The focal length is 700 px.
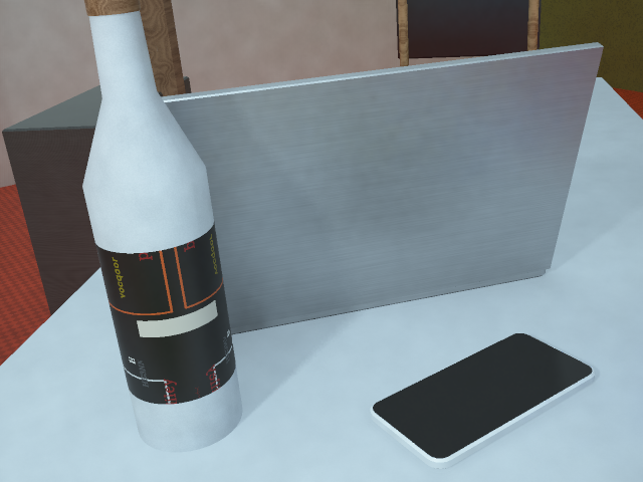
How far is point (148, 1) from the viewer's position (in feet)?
5.173

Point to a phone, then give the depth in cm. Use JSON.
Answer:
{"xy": [479, 399], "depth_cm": 49.4}

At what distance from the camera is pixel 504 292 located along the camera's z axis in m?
0.649

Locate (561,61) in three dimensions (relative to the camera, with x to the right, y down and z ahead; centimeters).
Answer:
(18.1, -13.5, 53.1)

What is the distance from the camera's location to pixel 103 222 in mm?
419

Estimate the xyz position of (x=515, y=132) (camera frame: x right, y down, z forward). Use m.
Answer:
(0.155, -0.087, 0.560)

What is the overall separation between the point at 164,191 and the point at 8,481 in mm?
229

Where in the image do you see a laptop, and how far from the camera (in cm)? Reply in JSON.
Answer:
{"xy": [389, 180], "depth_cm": 55.8}

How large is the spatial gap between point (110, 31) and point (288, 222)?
21.6 cm

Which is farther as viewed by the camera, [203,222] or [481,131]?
[481,131]

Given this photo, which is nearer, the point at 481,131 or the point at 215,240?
the point at 215,240

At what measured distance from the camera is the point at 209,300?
17.85 inches

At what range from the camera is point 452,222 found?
1.975 ft

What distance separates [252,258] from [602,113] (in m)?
0.843

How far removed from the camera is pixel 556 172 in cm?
59.6

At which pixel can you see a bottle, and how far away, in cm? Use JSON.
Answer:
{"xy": [157, 247], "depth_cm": 42.1}

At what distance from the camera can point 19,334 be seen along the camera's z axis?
194.8 centimetres

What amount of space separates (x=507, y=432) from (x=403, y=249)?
0.190 metres

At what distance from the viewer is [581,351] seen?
55.2 cm

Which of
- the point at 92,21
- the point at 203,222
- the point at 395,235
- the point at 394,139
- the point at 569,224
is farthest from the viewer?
the point at 569,224
